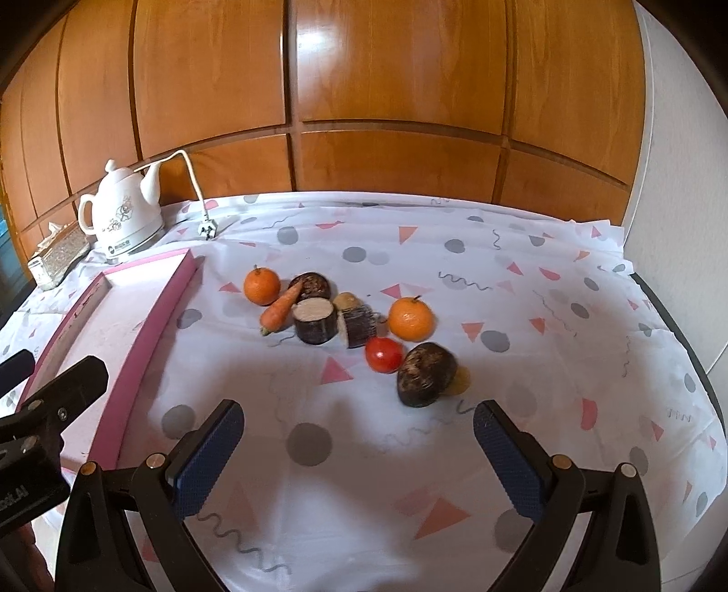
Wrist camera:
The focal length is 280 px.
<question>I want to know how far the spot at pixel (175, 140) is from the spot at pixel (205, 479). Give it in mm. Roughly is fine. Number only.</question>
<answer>621</answer>
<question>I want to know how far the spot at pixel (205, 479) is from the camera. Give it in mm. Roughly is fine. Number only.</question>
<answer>69</answer>
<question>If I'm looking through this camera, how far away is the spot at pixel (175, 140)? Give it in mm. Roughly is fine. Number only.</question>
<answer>397</answer>
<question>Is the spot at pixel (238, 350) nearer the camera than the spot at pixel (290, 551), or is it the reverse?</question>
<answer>spot at pixel (290, 551)</answer>
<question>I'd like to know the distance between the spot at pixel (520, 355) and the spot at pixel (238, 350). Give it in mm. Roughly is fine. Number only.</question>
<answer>251</answer>
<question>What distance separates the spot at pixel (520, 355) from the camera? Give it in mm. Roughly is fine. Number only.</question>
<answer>223</answer>
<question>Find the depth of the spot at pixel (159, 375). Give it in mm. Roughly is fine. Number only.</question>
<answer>197</answer>
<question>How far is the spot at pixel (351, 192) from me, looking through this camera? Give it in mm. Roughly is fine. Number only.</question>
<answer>465</answer>
